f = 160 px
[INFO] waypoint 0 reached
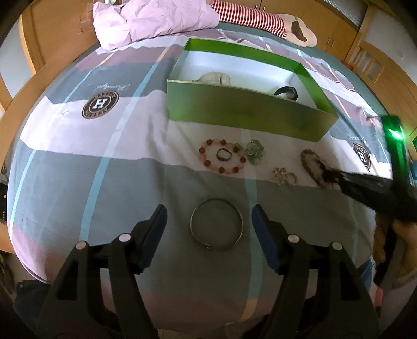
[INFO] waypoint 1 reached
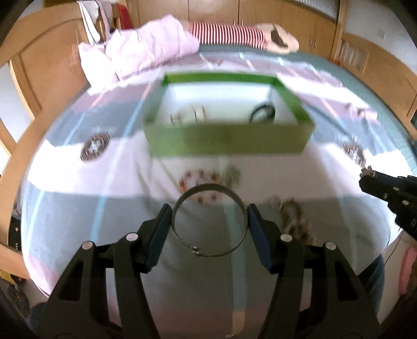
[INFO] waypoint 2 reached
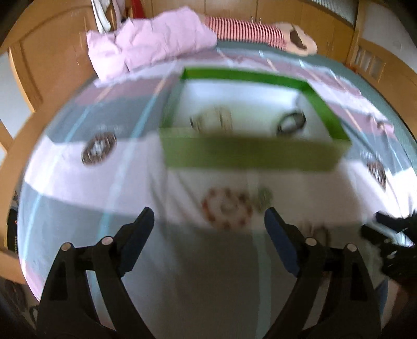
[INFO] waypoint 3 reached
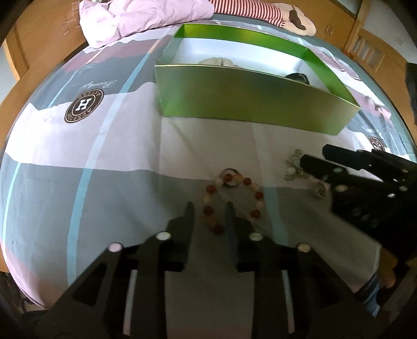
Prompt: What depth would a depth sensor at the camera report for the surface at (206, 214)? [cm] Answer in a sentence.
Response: From the viewpoint of this photo, the surface at (206, 214) is 13.6 centimetres away.

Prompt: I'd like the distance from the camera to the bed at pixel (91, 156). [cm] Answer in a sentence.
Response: The bed at pixel (91, 156) has a depth from the camera of 15.2 centimetres.

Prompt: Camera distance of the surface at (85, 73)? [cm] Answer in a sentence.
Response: The distance from the camera to the surface at (85, 73) is 24.1 centimetres.

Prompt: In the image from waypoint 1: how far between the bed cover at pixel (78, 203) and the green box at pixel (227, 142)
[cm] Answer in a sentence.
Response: Measured point to point, the bed cover at pixel (78, 203) and the green box at pixel (227, 142) are 27.8 centimetres apart.

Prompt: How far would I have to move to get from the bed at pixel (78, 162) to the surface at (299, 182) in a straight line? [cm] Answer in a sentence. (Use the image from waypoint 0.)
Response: Measured in 3D, the distance from the bed at pixel (78, 162) to the surface at (299, 182) is 32.9 centimetres.

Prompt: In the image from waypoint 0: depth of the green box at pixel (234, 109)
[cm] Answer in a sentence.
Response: Seen from the camera, the green box at pixel (234, 109) lies at a depth of 21.0 centimetres.

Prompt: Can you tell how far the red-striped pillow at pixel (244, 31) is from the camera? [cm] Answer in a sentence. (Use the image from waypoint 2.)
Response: Relative to the camera, the red-striped pillow at pixel (244, 31) sits at a depth of 71.5 centimetres.

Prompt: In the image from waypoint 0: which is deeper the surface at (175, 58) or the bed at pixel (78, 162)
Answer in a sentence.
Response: From the camera's viewpoint, the farther of the surface at (175, 58) and the bed at pixel (78, 162) is the surface at (175, 58).

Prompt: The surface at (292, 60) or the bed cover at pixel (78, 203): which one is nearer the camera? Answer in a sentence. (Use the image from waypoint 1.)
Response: Measured from the camera, the closer of the surface at (292, 60) and the bed cover at pixel (78, 203) is the bed cover at pixel (78, 203).

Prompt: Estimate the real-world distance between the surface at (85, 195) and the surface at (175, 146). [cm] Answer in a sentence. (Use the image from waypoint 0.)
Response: The Euclidean distance from the surface at (85, 195) to the surface at (175, 146) measures 14.2 centimetres.

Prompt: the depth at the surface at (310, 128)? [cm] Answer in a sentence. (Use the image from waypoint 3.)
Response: The z-distance from the camera to the surface at (310, 128) is 19.3 centimetres.

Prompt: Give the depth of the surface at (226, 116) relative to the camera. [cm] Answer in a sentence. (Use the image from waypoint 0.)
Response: Looking through the camera, the surface at (226, 116) is about 22.2 centimetres away.

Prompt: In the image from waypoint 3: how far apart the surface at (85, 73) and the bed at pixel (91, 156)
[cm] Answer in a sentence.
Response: The bed at pixel (91, 156) lies at a distance from the surface at (85, 73) of about 26.5 centimetres.

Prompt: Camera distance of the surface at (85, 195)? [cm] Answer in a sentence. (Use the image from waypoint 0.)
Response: From where the picture was taken, the surface at (85, 195) is about 16.1 centimetres away.

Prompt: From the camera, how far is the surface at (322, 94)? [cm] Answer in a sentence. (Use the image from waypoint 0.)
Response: Looking through the camera, the surface at (322, 94) is about 23.0 centimetres away.

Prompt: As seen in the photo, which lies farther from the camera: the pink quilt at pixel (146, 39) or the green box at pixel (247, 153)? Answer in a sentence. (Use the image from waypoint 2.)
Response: Between the pink quilt at pixel (146, 39) and the green box at pixel (247, 153), the greater distance from the camera belongs to the pink quilt.

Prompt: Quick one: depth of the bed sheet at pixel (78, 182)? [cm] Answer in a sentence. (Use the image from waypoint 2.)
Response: Along the camera's viewing axis, the bed sheet at pixel (78, 182) is 20.7 centimetres out.

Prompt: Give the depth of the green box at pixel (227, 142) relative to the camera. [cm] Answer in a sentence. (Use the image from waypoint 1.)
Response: The range from the camera to the green box at pixel (227, 142) is 24.3 centimetres.

